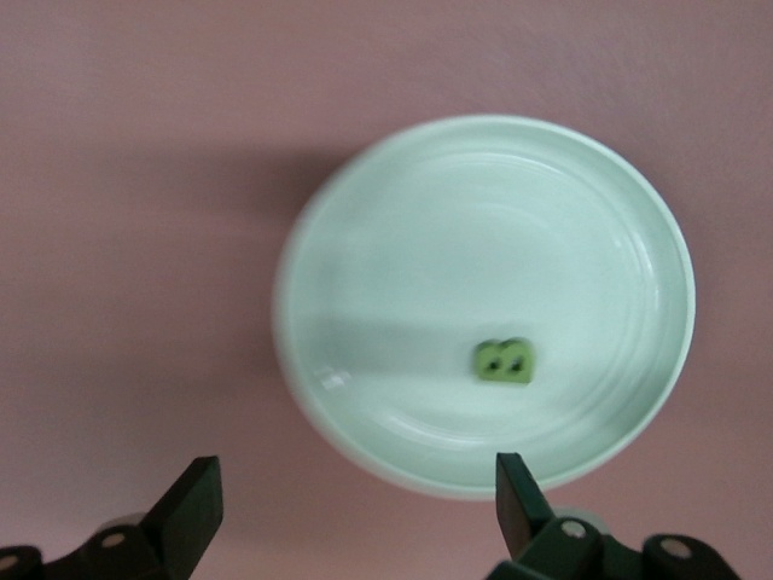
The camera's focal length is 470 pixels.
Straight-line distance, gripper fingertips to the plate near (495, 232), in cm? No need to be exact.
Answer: The gap is 13 centimetres.
